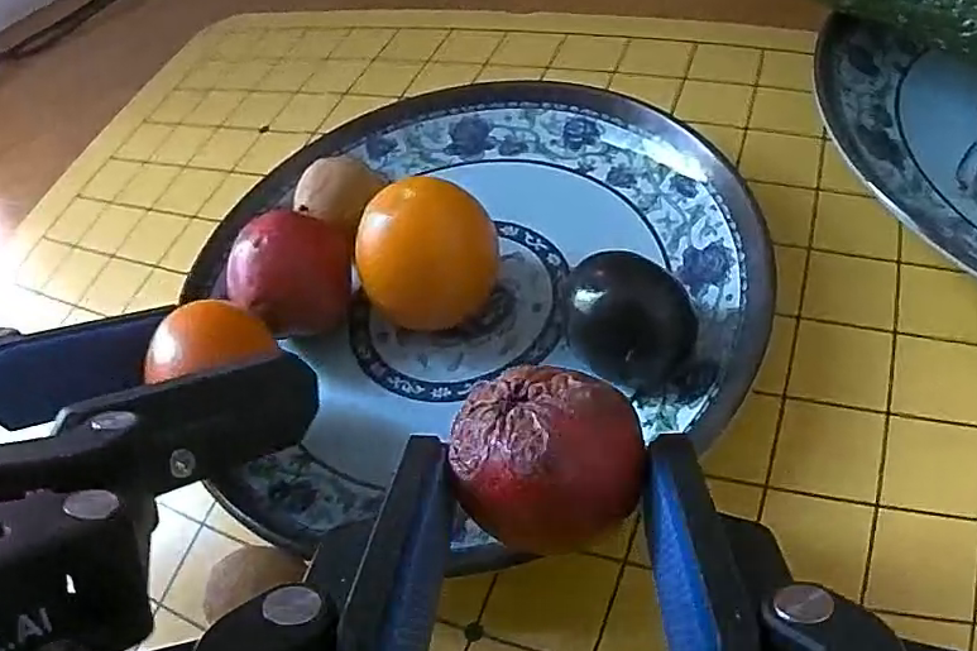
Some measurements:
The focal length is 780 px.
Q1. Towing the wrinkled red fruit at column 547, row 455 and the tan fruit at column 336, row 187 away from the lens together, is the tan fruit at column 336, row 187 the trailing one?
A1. no

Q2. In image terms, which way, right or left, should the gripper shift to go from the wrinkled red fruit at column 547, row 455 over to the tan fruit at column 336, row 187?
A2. left

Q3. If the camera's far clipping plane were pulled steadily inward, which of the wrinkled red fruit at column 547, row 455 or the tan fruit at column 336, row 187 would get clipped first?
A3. the tan fruit

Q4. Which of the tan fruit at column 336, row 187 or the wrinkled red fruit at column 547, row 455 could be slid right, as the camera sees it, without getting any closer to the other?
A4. the wrinkled red fruit

